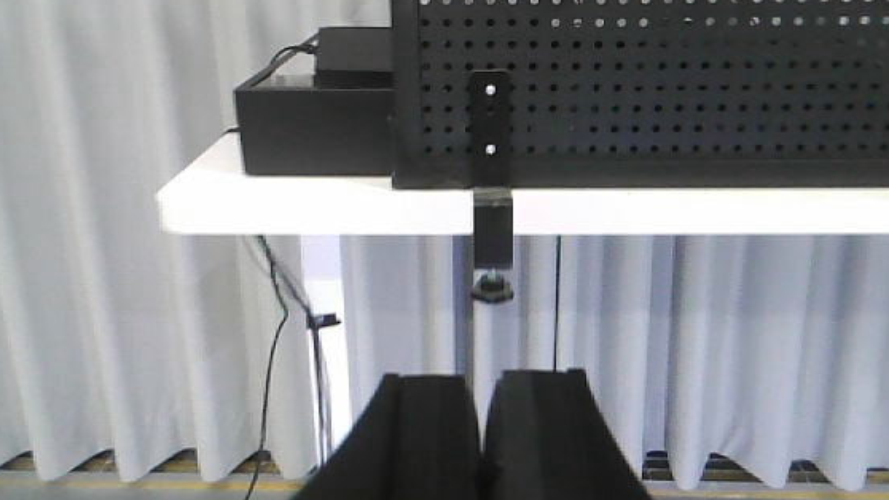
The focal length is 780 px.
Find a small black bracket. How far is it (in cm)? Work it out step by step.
Location: (488, 85)
Edge pixels: (489, 70), (492, 303)
Size in the image = √((492 - 489)² + (303 - 70)²) = 233 px
Actual size ≈ 18.1 cm
Distance = focal length · actual size / size in the image = 780 · 18.1 / 233 = 60.6 cm
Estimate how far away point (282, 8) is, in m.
1.299
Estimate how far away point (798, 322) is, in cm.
139.8
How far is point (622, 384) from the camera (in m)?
1.448
